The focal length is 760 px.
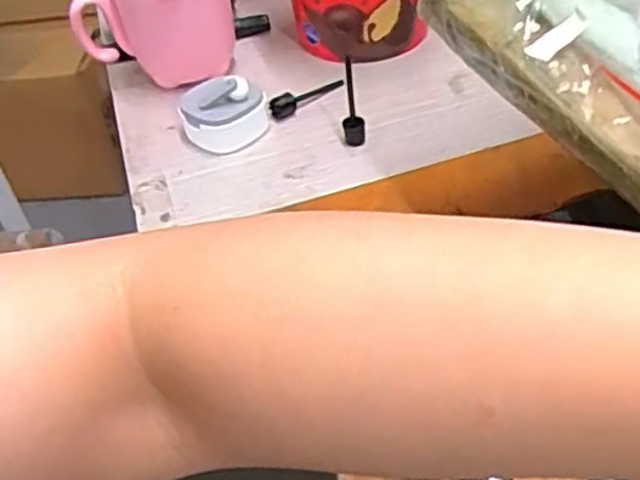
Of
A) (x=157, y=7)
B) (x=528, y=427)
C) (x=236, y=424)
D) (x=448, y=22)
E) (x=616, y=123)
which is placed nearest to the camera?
(x=528, y=427)

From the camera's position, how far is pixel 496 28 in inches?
12.58

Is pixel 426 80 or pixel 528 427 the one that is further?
pixel 426 80

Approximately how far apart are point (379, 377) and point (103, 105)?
1435 millimetres

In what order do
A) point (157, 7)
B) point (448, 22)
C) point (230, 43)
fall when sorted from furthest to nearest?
point (230, 43) > point (157, 7) > point (448, 22)

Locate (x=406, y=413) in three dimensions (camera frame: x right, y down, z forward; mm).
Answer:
(19, 37, 163)

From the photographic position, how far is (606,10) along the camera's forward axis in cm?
29.1

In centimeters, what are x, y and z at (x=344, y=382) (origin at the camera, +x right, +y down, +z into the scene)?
(0.5, 3.0, 16.5)

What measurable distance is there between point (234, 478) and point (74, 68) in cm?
82.2

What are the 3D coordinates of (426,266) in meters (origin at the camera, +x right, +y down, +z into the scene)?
(0.024, 0.006, 0.166)

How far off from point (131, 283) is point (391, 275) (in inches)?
2.65

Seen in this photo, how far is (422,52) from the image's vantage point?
0.582 m

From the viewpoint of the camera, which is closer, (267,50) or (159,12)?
(159,12)

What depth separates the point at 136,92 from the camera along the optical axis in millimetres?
586

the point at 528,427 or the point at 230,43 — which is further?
the point at 230,43

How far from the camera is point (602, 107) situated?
268 millimetres

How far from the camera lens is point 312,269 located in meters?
0.176

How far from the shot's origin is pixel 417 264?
167mm

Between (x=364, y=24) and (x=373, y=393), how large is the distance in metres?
0.429

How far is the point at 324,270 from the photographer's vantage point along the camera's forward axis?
0.573ft

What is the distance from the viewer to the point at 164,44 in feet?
1.920

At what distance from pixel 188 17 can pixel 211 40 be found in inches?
1.38

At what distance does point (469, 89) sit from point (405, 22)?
7.6 centimetres
